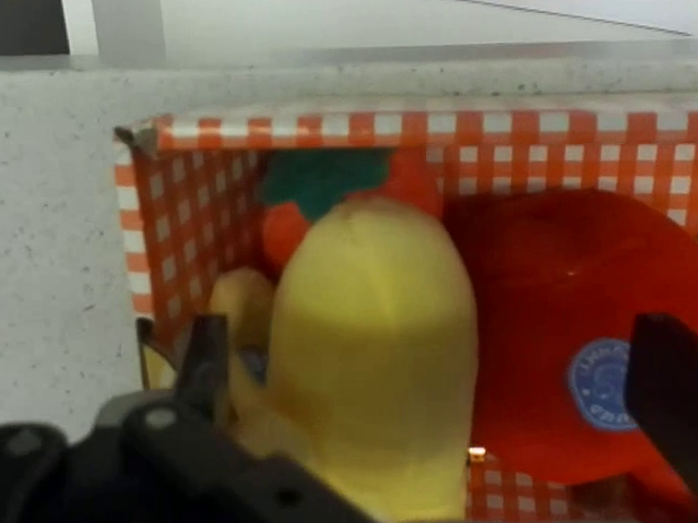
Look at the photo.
From where the picture was taken, pixel (160, 347) is about 18.8 cm away.
The camera sees pixel (56, 66) at a depth of 26.9 cm.
The banana @ (371, 339) sits 17.7 cm from the camera.
Comparing pixel (199, 461) and the white countertop @ (28, 229), the more distant object is the white countertop @ (28, 229).
Of the large red-orange round plush @ (542, 284) and pixel (677, 407), the camera is closer to pixel (677, 407).
